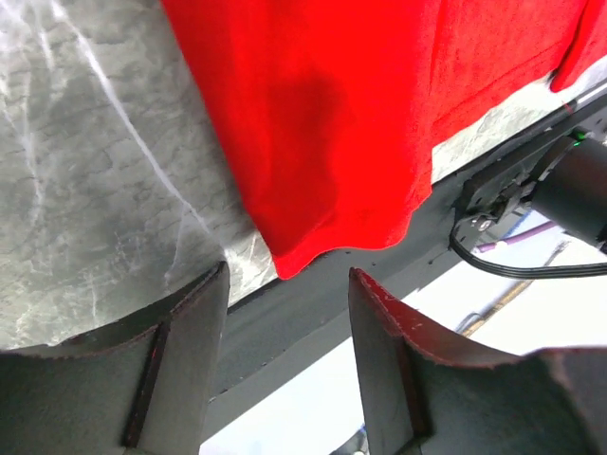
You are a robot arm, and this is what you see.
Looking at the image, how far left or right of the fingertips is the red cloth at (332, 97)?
Right: 0.6 inches
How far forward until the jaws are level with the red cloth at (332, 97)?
About 0.8 inches
